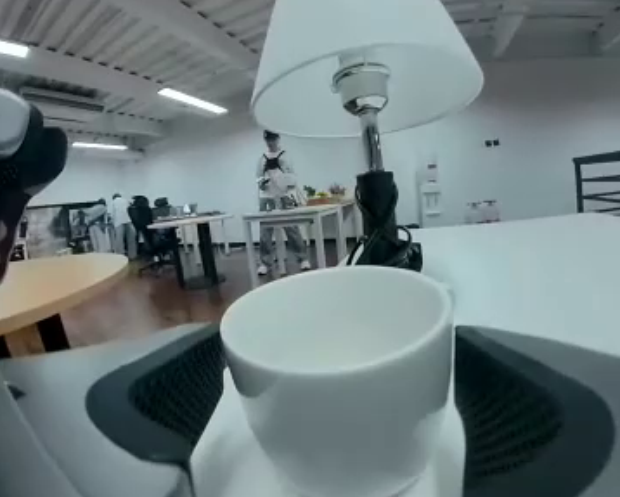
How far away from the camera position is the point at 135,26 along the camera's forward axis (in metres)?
1.85

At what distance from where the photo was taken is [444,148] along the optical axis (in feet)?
9.72

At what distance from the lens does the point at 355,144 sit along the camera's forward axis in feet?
11.45

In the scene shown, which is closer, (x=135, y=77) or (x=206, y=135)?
(x=135, y=77)

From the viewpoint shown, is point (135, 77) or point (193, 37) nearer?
point (193, 37)

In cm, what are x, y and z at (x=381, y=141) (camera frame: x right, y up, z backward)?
(96.1, 143.6, -320.1)

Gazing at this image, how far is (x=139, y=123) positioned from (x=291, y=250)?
4.03m

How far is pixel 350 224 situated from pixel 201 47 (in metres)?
2.98

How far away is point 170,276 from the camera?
10.410 ft

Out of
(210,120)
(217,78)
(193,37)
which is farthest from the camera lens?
(210,120)

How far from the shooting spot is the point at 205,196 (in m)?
4.63

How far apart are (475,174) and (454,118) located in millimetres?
802

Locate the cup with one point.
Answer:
[335,361]

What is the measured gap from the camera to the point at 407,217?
336.1cm

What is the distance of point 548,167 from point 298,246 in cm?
342.0

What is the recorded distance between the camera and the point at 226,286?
2.62 m

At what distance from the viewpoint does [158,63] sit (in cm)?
264.6

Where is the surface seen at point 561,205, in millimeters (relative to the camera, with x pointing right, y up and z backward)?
(3364, 427, -2534)
